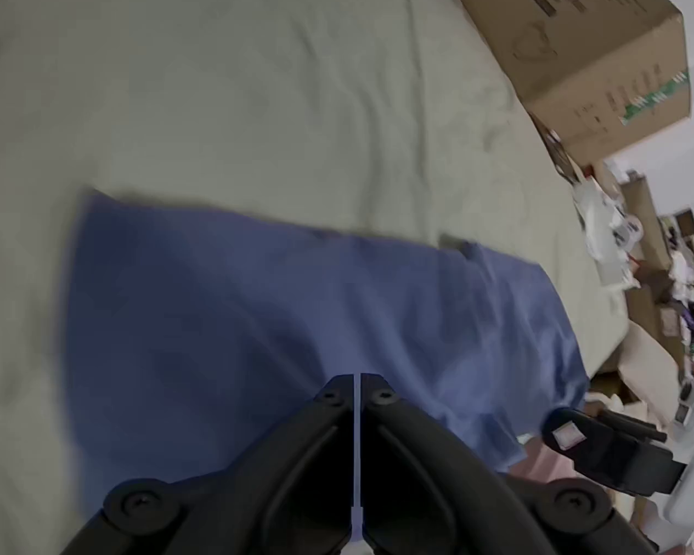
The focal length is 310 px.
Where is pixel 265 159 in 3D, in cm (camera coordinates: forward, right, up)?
(16.7, -4.8, 6.7)

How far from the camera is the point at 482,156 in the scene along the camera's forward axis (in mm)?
330

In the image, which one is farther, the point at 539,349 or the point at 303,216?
the point at 539,349

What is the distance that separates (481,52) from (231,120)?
655 mm

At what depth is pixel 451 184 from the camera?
26.9 centimetres

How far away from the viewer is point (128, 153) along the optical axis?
12.3 centimetres

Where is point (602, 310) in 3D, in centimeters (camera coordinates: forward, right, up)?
(53.4, 55.9, -8.7)

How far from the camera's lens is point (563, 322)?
277mm

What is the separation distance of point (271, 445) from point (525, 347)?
235mm

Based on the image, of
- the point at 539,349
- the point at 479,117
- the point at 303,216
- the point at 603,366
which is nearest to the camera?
the point at 303,216

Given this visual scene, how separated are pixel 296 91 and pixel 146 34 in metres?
0.118

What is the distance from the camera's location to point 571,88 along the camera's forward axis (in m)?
0.507

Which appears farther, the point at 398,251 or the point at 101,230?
the point at 398,251

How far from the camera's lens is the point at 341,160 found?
0.654 feet

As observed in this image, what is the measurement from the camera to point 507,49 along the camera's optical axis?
23.58 inches

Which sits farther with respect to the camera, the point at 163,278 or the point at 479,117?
the point at 479,117

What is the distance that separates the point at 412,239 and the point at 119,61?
231 mm

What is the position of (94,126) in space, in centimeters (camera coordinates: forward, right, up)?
(11.3, -13.2, 7.4)

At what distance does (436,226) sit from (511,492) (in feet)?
0.697

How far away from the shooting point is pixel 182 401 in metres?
0.111

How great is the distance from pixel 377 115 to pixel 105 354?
0.245m

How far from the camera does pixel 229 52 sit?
0.169m

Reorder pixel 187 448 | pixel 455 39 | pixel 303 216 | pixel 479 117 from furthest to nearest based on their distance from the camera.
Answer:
pixel 455 39 > pixel 479 117 > pixel 303 216 > pixel 187 448
